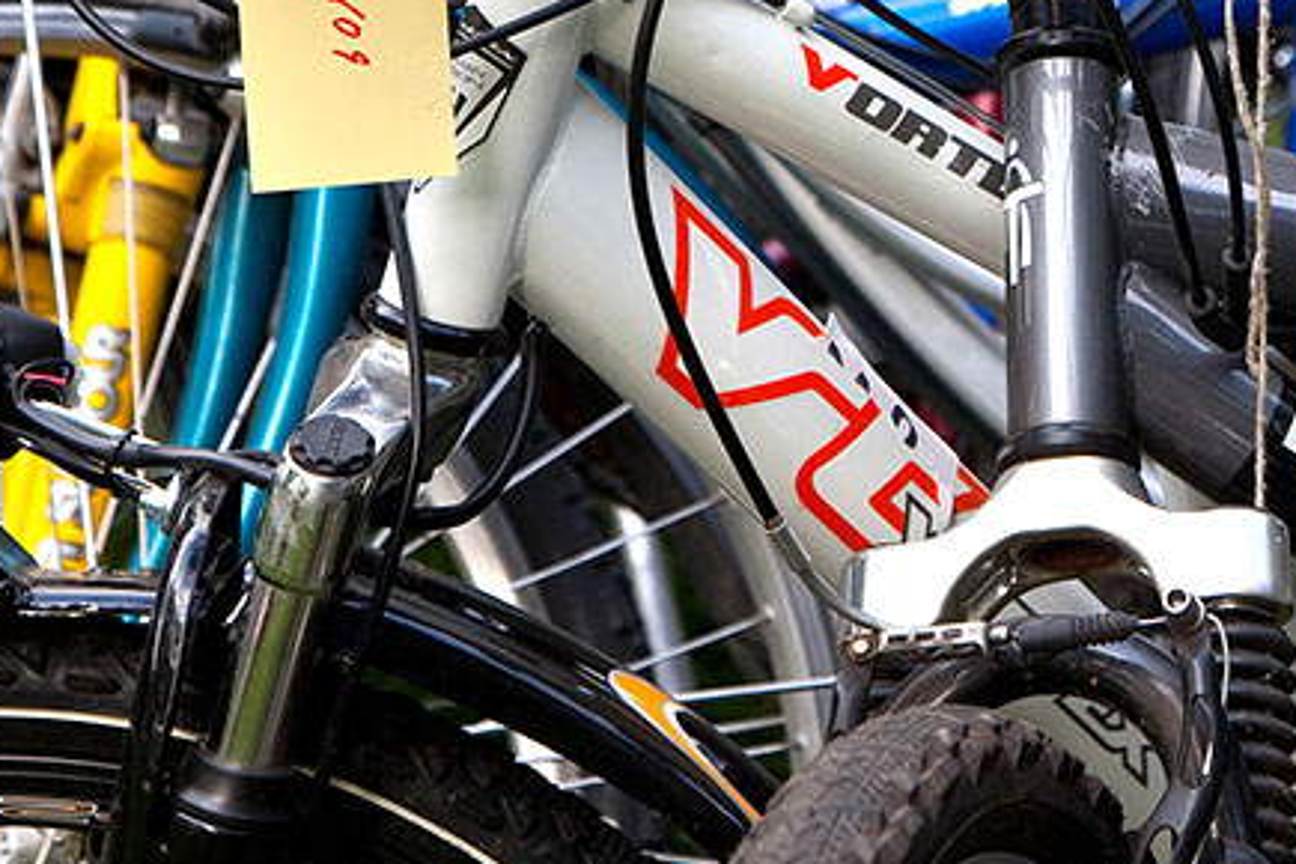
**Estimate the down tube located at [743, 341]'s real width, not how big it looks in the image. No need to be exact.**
Roughly 6 cm.

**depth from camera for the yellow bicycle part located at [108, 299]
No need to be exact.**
It's about 155 cm away.

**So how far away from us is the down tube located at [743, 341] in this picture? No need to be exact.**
I'd estimate 131 cm.

